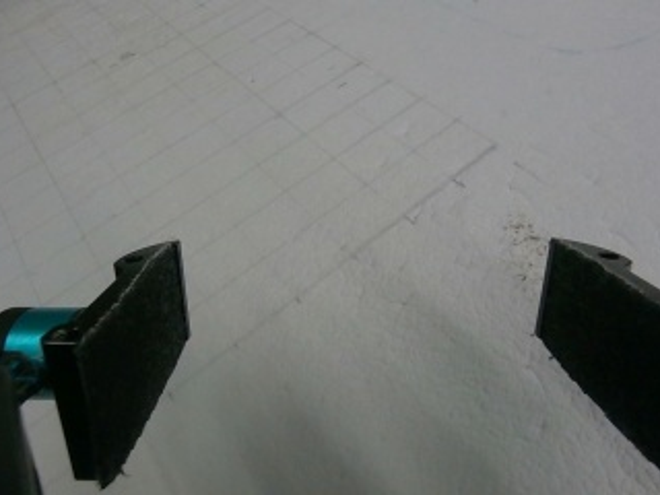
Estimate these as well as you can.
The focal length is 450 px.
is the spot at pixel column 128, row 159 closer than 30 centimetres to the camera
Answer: Yes.
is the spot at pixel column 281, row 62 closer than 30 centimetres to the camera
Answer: Yes.
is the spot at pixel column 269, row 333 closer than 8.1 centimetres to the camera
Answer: No.
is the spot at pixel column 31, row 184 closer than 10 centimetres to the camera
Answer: No.
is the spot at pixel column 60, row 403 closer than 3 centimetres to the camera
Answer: No.
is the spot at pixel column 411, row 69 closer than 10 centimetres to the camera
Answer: No.
